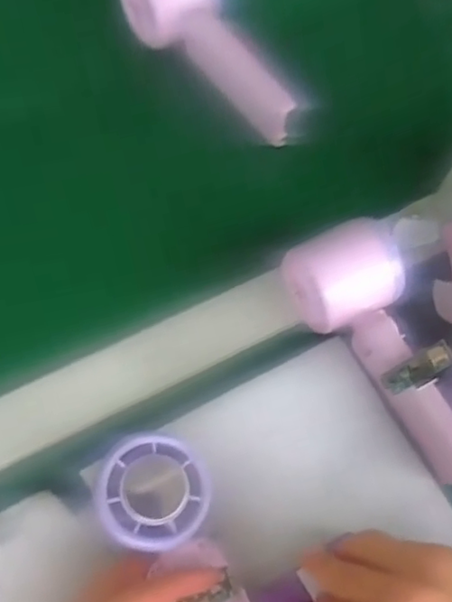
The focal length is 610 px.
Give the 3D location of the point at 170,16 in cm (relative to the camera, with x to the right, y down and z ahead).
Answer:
(-3.9, -19.7, 46.0)

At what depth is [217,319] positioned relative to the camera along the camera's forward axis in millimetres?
394

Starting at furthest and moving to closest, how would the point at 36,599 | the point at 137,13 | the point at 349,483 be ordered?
the point at 137,13 → the point at 349,483 → the point at 36,599

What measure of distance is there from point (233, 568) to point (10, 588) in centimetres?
11.8

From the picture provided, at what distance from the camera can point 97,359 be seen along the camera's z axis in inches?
14.46

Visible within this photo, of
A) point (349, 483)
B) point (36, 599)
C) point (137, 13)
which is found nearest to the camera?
point (36, 599)

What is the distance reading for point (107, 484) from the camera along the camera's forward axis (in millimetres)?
277

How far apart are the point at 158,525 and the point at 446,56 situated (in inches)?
20.50

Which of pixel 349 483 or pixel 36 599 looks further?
pixel 349 483

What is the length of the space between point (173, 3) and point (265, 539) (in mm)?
368

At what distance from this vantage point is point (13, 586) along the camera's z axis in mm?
306

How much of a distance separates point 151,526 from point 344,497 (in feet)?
0.408

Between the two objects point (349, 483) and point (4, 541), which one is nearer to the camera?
point (4, 541)

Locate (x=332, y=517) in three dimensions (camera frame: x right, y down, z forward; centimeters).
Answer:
(6.1, 12.4, 33.6)

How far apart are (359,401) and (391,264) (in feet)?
0.269

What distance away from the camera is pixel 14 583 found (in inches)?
12.05

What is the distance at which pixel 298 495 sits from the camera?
33.9 centimetres

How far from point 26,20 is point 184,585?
0.536m

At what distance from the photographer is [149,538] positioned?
273 millimetres

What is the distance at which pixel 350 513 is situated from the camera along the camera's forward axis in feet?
1.112

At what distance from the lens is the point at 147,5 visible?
1.533 feet

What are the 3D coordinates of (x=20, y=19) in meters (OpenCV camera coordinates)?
(-0.189, -0.254, 0.599)
